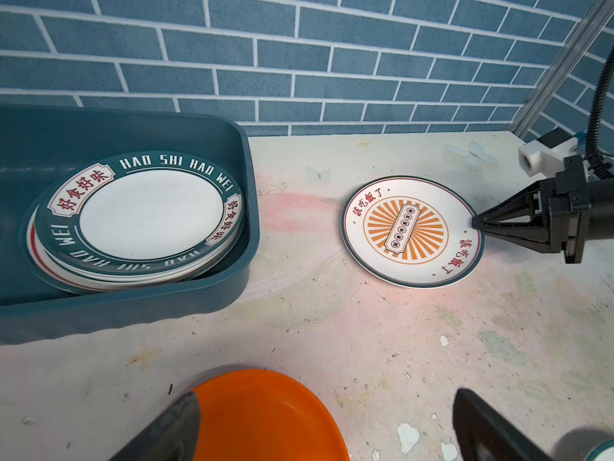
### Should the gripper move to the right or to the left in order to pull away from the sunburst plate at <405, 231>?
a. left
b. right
a.

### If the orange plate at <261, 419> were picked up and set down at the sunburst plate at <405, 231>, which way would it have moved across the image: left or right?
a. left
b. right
b.

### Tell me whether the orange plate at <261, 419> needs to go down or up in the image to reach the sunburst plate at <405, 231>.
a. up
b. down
a.

